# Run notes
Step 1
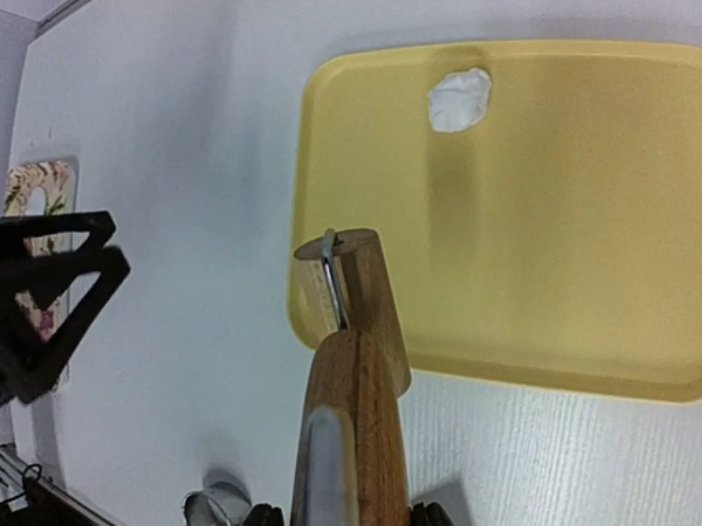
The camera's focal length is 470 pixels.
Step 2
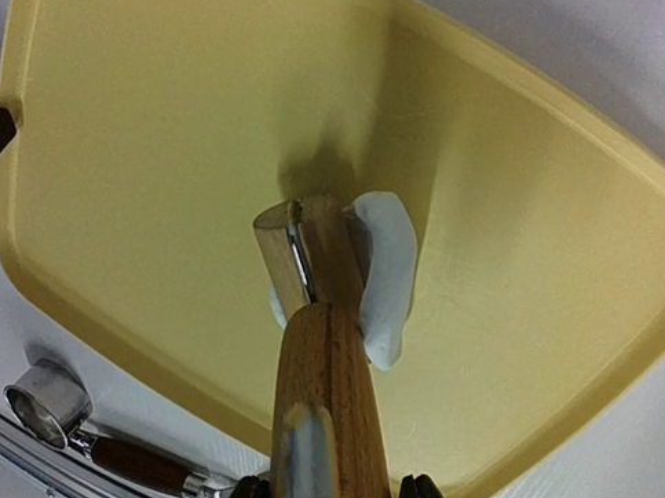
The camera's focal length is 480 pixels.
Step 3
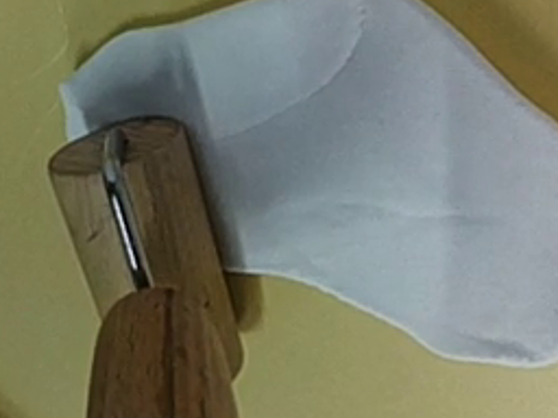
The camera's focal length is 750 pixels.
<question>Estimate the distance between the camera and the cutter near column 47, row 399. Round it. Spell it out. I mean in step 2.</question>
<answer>twenty-seven centimetres</answer>
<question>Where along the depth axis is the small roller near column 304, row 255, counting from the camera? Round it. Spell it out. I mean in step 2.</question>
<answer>fourteen centimetres</answer>
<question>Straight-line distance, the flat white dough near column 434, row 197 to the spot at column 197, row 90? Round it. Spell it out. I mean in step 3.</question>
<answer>five centimetres</answer>
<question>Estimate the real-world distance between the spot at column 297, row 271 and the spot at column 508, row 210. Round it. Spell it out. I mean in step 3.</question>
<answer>five centimetres</answer>
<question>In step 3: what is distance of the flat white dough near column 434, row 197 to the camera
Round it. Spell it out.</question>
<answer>fourteen centimetres</answer>
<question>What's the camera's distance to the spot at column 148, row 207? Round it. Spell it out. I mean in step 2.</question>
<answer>twenty centimetres</answer>
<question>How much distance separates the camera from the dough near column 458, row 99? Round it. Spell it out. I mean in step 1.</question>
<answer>twenty-eight centimetres</answer>
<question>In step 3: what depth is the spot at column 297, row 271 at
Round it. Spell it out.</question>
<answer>sixteen centimetres</answer>
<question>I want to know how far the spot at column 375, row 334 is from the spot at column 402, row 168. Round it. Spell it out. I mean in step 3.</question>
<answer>four centimetres</answer>
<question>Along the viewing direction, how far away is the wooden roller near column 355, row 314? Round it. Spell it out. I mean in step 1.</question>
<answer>fourteen centimetres</answer>
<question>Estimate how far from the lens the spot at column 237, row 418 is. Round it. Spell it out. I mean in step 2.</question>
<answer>twenty-four centimetres</answer>
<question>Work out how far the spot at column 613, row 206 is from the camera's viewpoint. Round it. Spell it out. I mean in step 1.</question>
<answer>twenty-six centimetres</answer>
